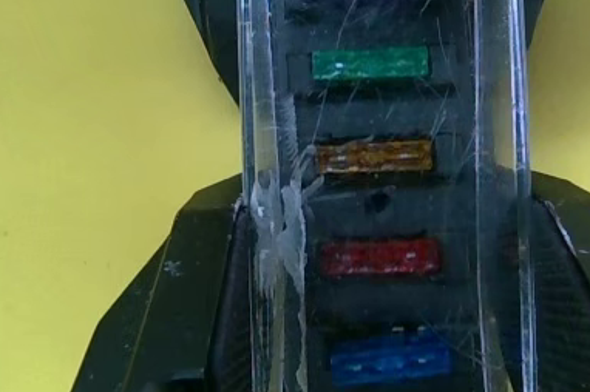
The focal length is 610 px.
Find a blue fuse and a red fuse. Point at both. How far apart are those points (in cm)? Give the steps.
Blue fuse: at (393, 358), depth ≈ 8.9 cm
Red fuse: at (397, 255), depth ≈ 9.0 cm
Offset in the image plane ≈ 1.5 cm
Depth offset = 9.0 − 8.9 = 0.1 cm
Total distance = √(offset in the image plane² + depth offset²) = √(1.5² + 0.1²) = 1.5 cm
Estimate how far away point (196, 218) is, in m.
0.076
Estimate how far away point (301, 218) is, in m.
0.092
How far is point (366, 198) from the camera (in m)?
0.091
